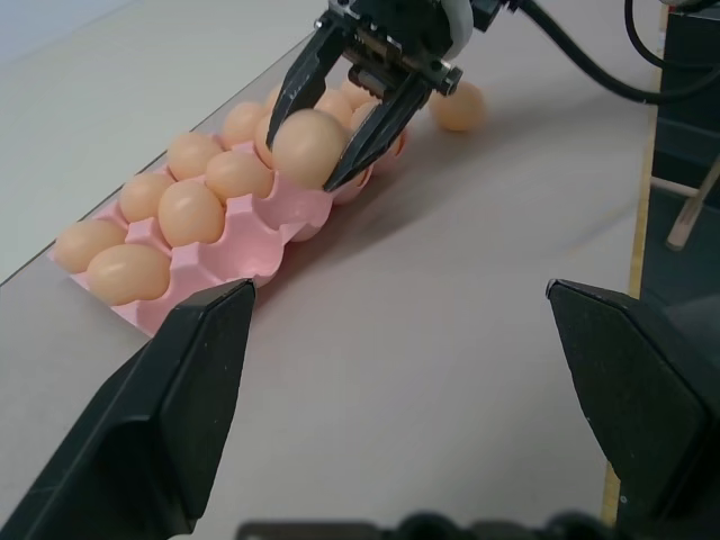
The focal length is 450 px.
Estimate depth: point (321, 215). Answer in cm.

28.6 centimetres

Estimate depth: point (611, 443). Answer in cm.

8.0 centimetres

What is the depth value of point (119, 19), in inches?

26.9 inches

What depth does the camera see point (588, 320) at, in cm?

8.8 centimetres

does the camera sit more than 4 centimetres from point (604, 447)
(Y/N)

Y

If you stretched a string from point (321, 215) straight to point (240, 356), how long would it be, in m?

0.202 metres

